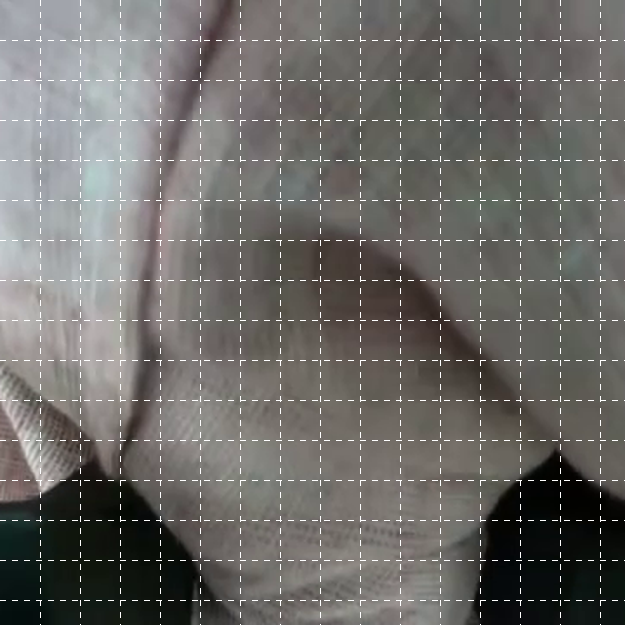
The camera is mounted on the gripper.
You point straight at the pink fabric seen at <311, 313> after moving 0.7 cm left and 3.6 cm up.
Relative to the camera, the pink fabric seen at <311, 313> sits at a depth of 5.8 cm.
